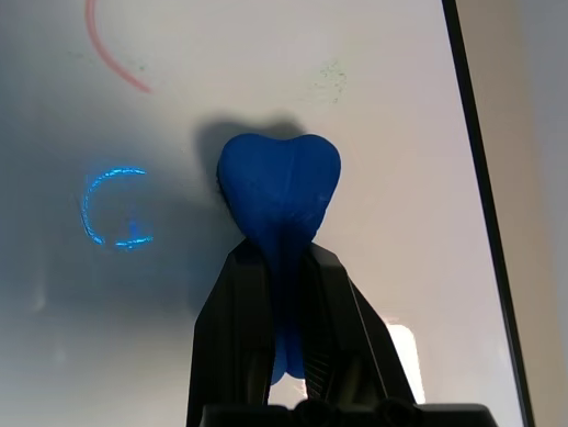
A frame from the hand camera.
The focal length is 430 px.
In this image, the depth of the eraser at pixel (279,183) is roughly 132 mm.
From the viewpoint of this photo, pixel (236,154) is 132 mm away.
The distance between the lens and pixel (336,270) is 115 mm.
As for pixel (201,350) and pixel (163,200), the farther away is pixel (163,200).
